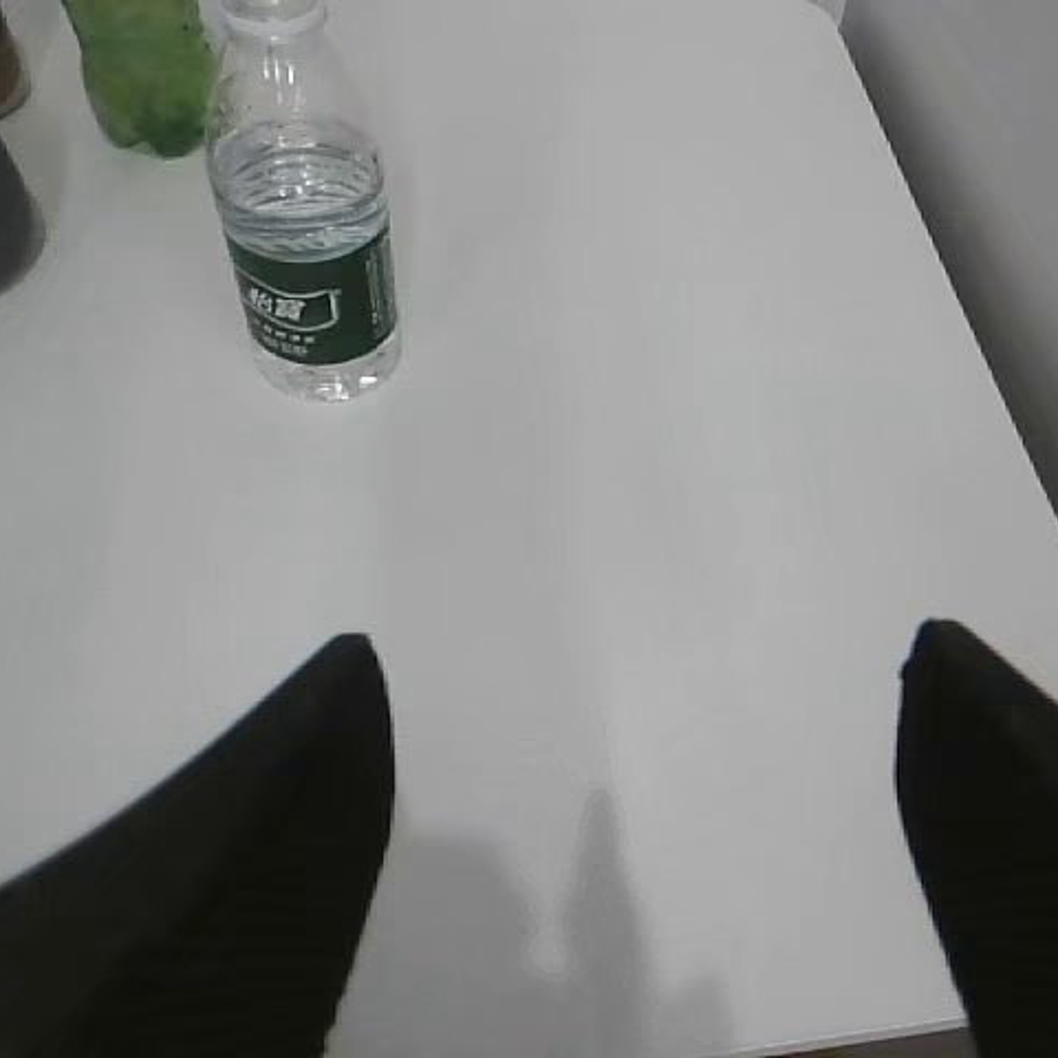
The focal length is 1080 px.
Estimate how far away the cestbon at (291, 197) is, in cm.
37.5
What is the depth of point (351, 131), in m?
0.385
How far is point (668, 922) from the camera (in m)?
0.335
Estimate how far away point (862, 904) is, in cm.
34.3
